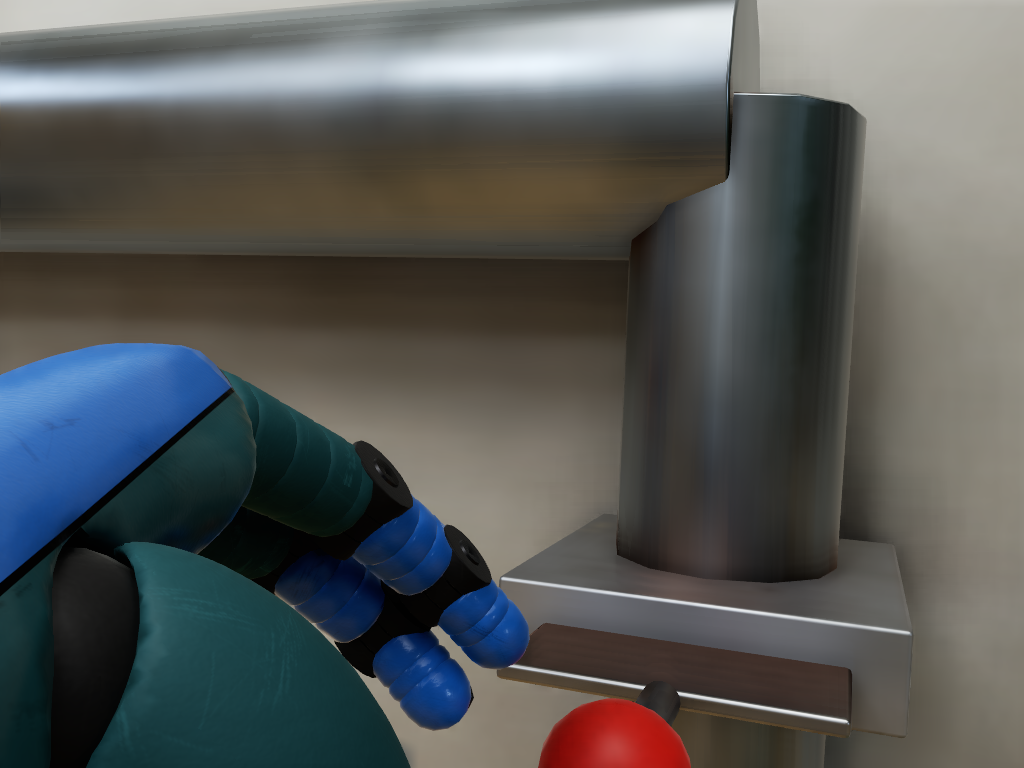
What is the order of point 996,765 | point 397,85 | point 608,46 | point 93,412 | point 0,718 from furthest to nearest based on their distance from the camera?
1. point 996,765
2. point 397,85
3. point 608,46
4. point 93,412
5. point 0,718

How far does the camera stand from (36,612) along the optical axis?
0.07 meters

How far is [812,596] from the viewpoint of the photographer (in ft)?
0.94

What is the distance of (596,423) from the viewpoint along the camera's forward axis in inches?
16.88

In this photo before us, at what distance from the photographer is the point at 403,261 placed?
460 mm

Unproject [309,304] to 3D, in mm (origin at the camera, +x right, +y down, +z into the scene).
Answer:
(-102, -40, 478)

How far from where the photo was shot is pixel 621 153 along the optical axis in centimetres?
30.4

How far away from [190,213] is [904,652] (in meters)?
0.30

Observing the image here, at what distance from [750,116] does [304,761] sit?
0.855 ft

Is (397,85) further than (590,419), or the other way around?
(590,419)

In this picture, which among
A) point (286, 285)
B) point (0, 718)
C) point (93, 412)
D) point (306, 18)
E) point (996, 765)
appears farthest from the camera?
point (286, 285)

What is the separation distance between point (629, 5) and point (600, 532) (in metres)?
0.19

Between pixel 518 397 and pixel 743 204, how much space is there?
6.75 inches

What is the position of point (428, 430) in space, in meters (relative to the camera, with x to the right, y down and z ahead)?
(-0.040, 0.022, 0.457)

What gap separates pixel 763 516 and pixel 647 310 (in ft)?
0.25

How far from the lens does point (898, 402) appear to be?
1.264ft

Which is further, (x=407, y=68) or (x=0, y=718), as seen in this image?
(x=407, y=68)

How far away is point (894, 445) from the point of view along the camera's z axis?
1.267 feet

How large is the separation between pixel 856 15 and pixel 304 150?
0.757 feet

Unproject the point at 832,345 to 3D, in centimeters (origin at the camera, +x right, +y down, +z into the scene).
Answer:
(10.4, -1.3, 30.7)

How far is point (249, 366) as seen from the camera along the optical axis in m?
0.49

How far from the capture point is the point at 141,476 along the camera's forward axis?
97mm

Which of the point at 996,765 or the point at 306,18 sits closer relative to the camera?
the point at 306,18
